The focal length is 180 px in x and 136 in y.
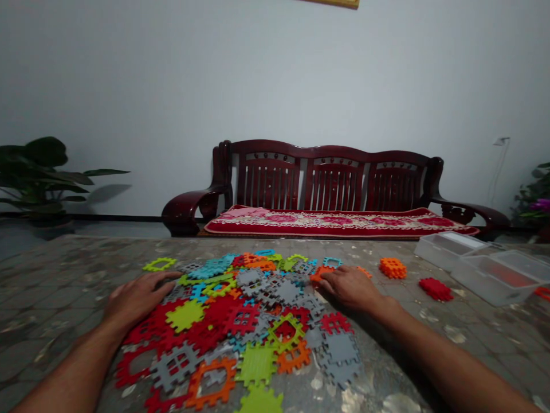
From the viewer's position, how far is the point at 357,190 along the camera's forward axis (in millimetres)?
1360

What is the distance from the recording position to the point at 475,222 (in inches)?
35.80

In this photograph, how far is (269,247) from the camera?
598 mm

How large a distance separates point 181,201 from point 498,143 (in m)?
2.372

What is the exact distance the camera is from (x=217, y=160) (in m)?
1.349

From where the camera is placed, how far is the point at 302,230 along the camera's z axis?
930mm

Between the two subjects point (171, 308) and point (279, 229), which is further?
point (279, 229)

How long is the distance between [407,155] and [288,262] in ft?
4.790

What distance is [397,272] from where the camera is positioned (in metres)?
0.422

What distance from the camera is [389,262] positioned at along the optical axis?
44.2cm

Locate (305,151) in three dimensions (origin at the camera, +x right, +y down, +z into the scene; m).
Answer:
(0.232, -0.535, 1.296)

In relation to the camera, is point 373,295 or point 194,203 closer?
point 373,295

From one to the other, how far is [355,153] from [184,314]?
1.423 metres

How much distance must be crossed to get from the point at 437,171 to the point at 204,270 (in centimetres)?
172.7

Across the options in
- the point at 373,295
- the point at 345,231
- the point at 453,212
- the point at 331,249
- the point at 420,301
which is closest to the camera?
the point at 373,295

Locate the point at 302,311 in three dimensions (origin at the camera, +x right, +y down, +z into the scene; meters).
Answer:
(0.054, 0.260, 0.336)

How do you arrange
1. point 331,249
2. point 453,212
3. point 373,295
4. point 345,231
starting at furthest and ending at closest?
point 453,212, point 345,231, point 331,249, point 373,295

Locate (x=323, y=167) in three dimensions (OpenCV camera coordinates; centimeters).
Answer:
(37.9, -39.5, 133.7)

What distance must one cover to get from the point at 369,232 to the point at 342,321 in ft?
2.328

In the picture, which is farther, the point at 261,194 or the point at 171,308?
the point at 261,194

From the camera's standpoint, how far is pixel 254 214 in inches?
49.37

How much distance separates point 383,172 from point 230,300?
4.810ft

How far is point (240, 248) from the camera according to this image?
1.964 ft
